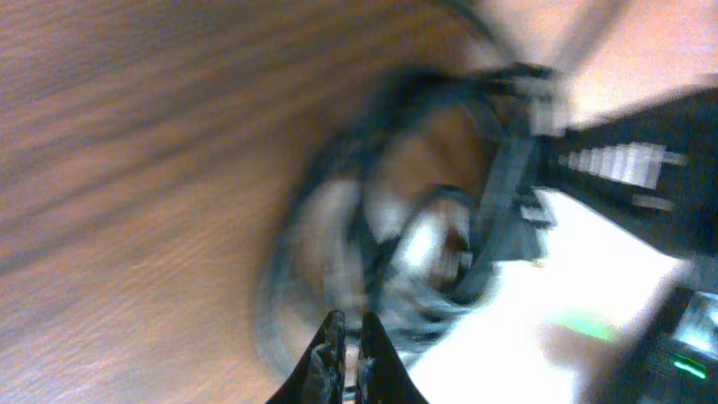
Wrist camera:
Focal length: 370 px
Question: how far between the surface at (273, 113) and the surface at (145, 264)
(in centimetres)
Answer: 6.8 cm

Question: From the camera's viewpoint, is the surface at (683, 64) closer in than the surface at (273, 113)?
Answer: no

Question: Which is the closer of the two, the surface at (440, 52) or the surface at (229, 361)?
Answer: the surface at (229, 361)

Question: I'd like to know how much farther the surface at (632, 34) is than the surface at (160, 281) from where the camera is. (in centimetres)
Answer: 14.5 cm

Question: Range to the surface at (145, 264)? (in centimetres)
Answer: 12.0 cm

